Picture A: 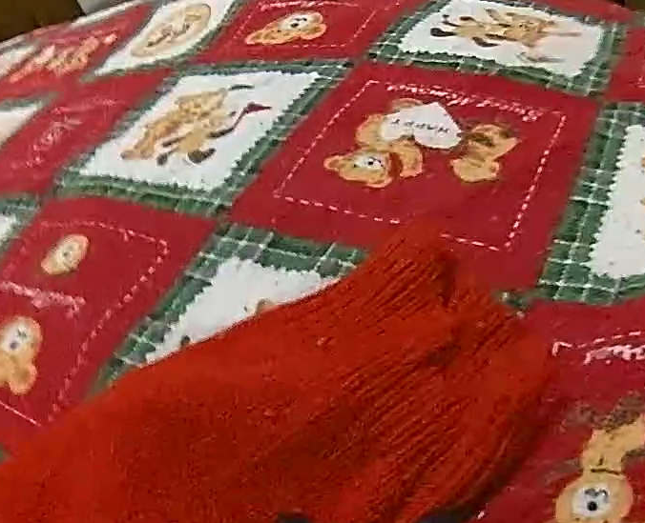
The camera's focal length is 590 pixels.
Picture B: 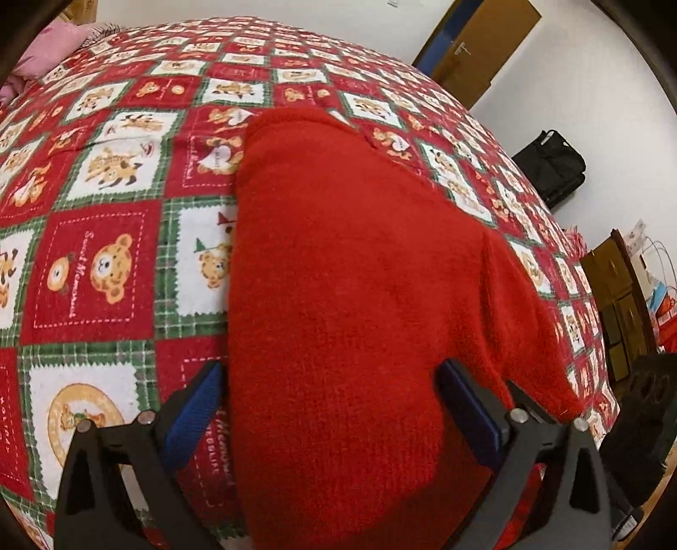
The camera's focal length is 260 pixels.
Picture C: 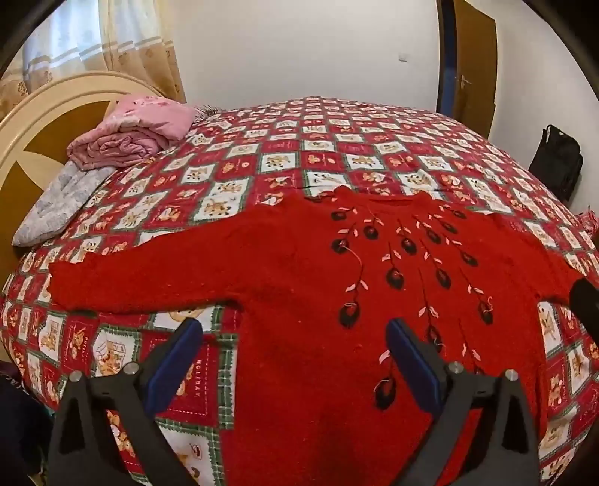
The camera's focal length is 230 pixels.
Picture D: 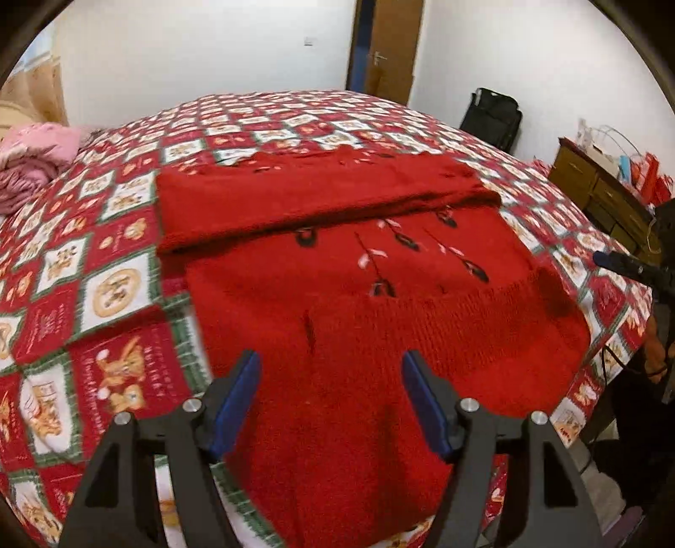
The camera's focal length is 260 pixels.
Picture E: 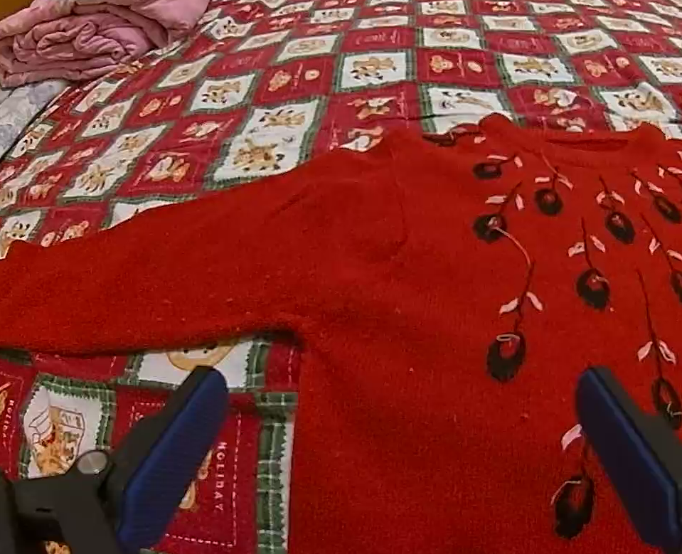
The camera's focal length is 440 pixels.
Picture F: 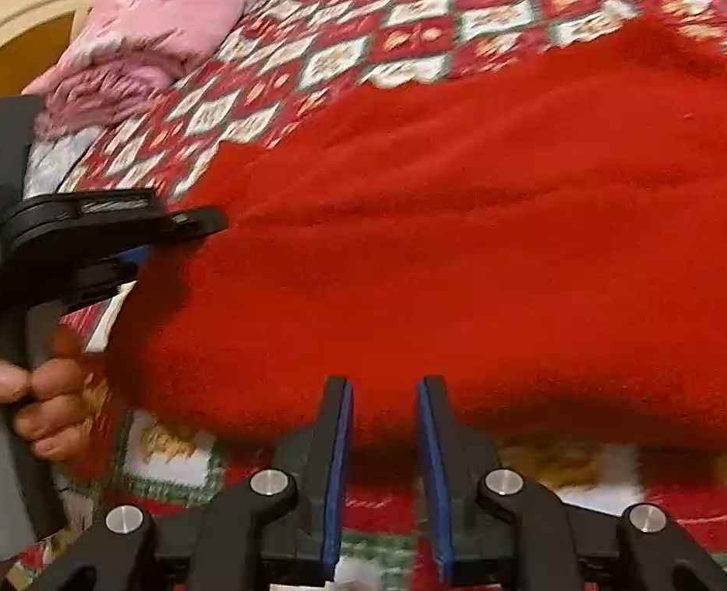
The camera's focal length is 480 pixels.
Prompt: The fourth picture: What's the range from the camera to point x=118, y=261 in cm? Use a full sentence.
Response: Relative to the camera, point x=118, y=261 sits at a depth of 18.2 cm.

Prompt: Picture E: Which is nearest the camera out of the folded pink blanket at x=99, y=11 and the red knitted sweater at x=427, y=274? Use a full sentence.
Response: Weighing the folded pink blanket at x=99, y=11 against the red knitted sweater at x=427, y=274 for camera distance, the nearer is the red knitted sweater.

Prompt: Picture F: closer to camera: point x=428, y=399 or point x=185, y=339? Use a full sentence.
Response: Of point x=428, y=399 and point x=185, y=339, the lower depth value goes to point x=428, y=399.

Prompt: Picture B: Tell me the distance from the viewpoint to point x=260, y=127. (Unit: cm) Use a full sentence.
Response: Along the camera's viewing axis, point x=260, y=127 is 14.3 cm out.

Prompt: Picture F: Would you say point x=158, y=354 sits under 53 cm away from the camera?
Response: Yes

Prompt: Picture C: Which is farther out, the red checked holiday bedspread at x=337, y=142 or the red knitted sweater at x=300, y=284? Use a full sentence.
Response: Out of the red checked holiday bedspread at x=337, y=142 and the red knitted sweater at x=300, y=284, the one further from the camera is the red checked holiday bedspread.

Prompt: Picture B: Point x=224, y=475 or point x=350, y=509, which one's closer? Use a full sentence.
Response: Looking at point x=350, y=509 and point x=224, y=475, what sits nearer the lens is point x=350, y=509.

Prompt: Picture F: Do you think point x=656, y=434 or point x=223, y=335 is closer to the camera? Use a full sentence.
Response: Of point x=656, y=434 and point x=223, y=335, nearest the camera position is point x=656, y=434.

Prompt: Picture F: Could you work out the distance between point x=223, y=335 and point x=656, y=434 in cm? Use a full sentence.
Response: The estimated distance from point x=656, y=434 to point x=223, y=335 is 19.0 cm.

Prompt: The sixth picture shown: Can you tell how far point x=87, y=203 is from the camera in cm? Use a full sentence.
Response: In camera coordinates, point x=87, y=203 has a depth of 17.6 cm.

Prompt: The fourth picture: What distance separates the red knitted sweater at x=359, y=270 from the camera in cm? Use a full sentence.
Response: The depth of the red knitted sweater at x=359, y=270 is 18.7 cm.

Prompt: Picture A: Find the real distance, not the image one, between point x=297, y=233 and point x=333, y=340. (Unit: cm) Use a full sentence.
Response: Taking depth into account, point x=297, y=233 and point x=333, y=340 are 5.2 cm apart.

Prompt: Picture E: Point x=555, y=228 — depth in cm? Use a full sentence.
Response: Point x=555, y=228 appears at a camera distance of 25.2 cm.

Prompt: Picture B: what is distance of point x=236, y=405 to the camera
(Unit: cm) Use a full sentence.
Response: The range from the camera to point x=236, y=405 is 8.8 cm.

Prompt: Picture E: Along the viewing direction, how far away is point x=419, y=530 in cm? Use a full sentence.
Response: The distance between the lens and point x=419, y=530 is 15.8 cm.

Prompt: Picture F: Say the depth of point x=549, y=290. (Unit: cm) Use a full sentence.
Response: Point x=549, y=290 lies at roughly 16.3 cm from the camera.

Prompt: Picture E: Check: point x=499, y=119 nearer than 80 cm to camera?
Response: Yes

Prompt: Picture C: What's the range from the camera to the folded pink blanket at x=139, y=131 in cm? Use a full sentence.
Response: Along the camera's viewing axis, the folded pink blanket at x=139, y=131 is 60.6 cm out.

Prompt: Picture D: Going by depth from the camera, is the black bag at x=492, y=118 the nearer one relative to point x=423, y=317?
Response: No

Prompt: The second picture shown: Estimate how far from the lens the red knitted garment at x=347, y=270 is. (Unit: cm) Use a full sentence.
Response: The distance from the camera to the red knitted garment at x=347, y=270 is 10.1 cm.

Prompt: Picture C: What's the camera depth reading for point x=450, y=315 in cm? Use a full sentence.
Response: The photo places point x=450, y=315 at a depth of 19.0 cm.

